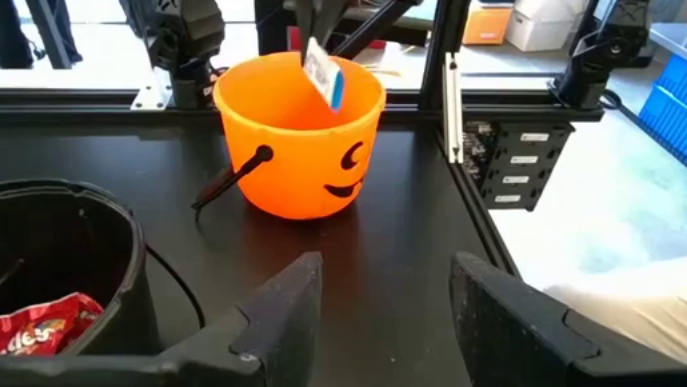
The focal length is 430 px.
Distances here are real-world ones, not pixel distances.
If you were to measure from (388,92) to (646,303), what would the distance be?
51.0 centimetres

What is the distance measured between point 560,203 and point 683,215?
0.50 metres

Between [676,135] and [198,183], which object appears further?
[676,135]

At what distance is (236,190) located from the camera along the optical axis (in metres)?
0.52

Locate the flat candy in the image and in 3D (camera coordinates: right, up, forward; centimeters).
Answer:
(324,75), at (-1.6, 10.1, 37.0)

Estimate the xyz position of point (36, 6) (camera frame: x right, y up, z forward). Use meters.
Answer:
(-1.302, 0.794, 1.786)

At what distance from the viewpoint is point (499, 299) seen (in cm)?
7.7

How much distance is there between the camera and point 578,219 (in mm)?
1708

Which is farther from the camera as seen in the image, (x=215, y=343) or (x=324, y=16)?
(x=324, y=16)

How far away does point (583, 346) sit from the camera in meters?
0.06

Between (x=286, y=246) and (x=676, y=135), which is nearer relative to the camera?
(x=286, y=246)

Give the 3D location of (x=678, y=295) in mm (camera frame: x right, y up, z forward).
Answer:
(503, -154, 654)

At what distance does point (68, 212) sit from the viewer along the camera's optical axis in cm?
32.6

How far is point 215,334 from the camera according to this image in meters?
0.06

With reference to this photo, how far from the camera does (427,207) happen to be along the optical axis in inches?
20.32

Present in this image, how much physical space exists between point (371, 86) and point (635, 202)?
1.81 meters

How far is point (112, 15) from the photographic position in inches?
116.96

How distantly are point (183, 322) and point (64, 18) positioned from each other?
2364mm
